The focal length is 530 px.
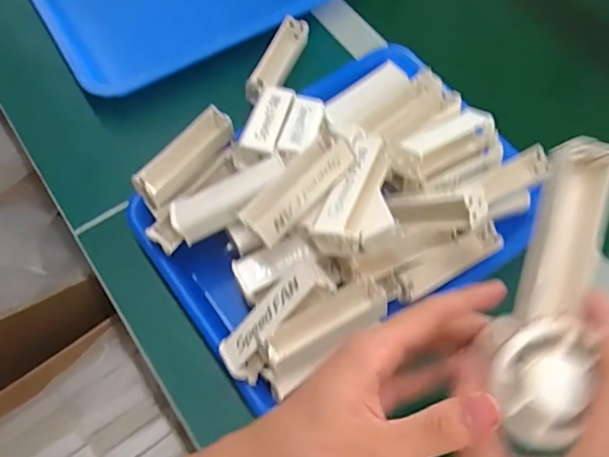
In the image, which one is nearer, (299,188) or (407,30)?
(299,188)

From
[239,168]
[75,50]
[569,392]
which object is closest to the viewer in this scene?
[569,392]

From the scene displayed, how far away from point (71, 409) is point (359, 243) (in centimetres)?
59.5

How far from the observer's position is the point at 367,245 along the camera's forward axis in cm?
40.8

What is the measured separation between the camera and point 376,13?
3.969ft

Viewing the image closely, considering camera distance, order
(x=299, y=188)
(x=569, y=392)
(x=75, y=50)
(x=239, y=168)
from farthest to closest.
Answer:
(x=75, y=50)
(x=239, y=168)
(x=299, y=188)
(x=569, y=392)

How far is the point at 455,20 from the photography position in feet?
3.82

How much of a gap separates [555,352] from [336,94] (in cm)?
35.4

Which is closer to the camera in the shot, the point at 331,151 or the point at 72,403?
the point at 331,151

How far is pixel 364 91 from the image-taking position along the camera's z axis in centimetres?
53.7

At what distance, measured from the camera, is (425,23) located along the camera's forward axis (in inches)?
47.09

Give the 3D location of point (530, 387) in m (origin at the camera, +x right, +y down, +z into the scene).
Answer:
(0.107, 0.076, 0.250)

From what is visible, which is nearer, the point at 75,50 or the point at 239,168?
the point at 239,168

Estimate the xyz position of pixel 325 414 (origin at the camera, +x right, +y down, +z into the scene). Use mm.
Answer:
(10, 88, 250)

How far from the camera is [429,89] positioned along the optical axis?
0.50 m

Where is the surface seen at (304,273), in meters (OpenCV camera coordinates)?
(0.000, 0.034, 0.390)

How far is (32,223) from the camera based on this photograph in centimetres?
87.7

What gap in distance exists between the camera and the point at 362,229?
0.41 m

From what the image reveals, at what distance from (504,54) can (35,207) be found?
98.0cm

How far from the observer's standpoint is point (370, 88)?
54.0 centimetres

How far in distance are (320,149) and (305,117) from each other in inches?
3.70

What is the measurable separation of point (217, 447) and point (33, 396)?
0.60 metres

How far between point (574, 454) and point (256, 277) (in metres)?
0.25
